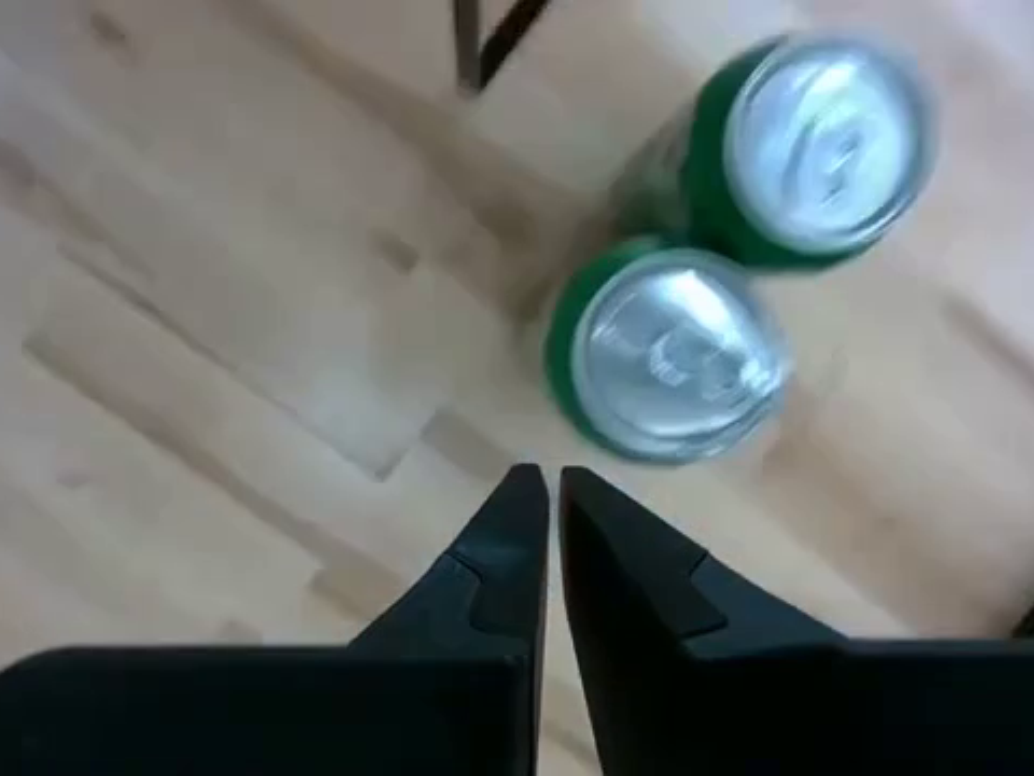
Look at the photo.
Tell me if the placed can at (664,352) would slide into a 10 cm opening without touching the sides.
yes
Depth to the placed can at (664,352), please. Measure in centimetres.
~17.9 cm
